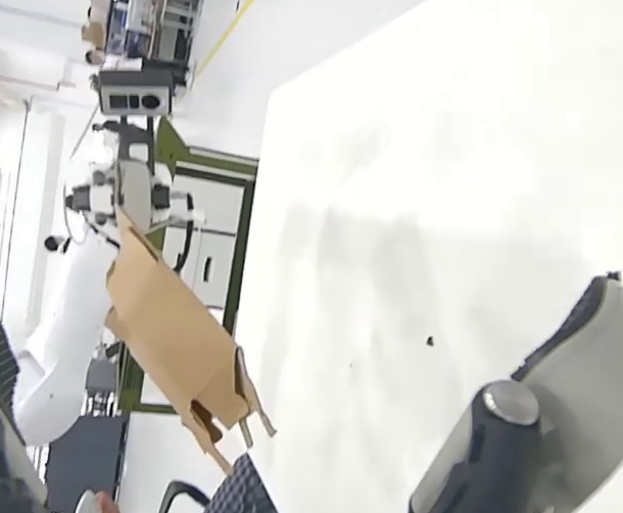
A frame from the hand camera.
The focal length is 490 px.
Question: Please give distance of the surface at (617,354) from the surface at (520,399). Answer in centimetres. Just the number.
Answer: 1.9

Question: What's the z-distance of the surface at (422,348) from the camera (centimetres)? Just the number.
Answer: 40.0

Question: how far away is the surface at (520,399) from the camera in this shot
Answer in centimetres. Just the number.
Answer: 7.9

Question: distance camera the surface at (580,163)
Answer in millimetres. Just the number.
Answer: 283

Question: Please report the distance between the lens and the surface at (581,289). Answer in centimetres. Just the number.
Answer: 27.4

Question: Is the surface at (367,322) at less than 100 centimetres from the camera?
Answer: yes

